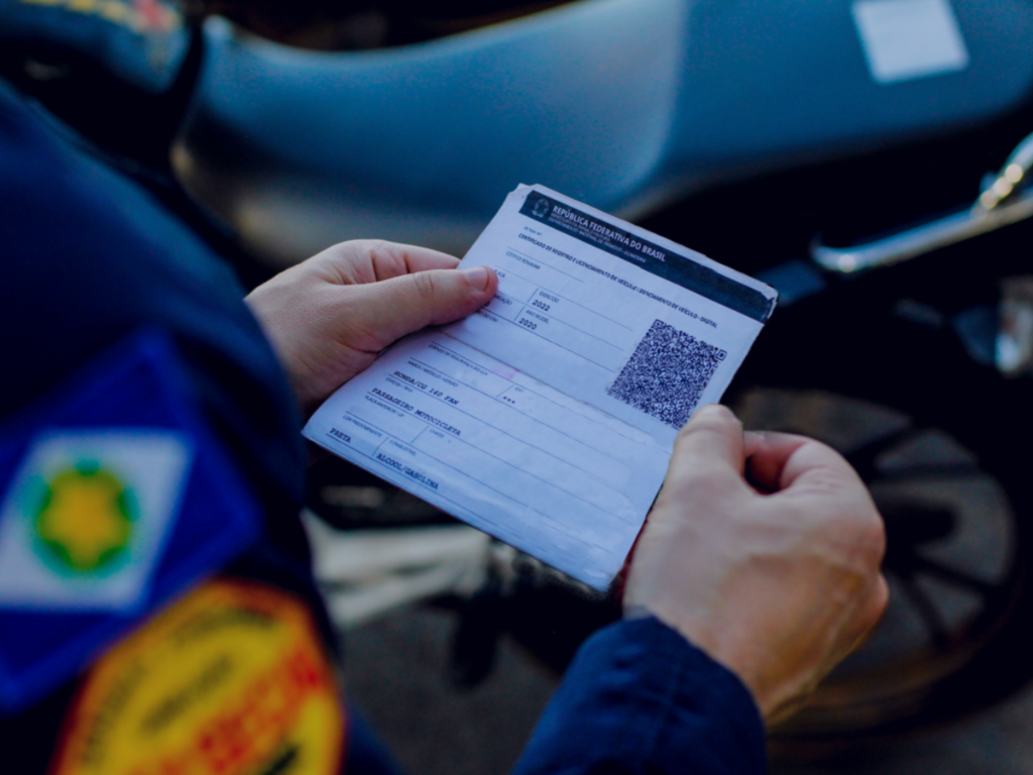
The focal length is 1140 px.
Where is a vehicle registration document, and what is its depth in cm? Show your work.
Pixel: (553, 384)
Edge pixels: (395, 483), (726, 268)
Size in the image = sqrt((726 - 395)^2 + (483 - 268)^2) = 395 px
Actual size ≈ 13.2 cm
Distance = focal length * actual size / size in the image = 1140 * 13.2 / 395 = 38.1 cm
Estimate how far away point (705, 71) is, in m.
0.462
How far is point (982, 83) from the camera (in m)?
0.451
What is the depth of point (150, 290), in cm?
24.3
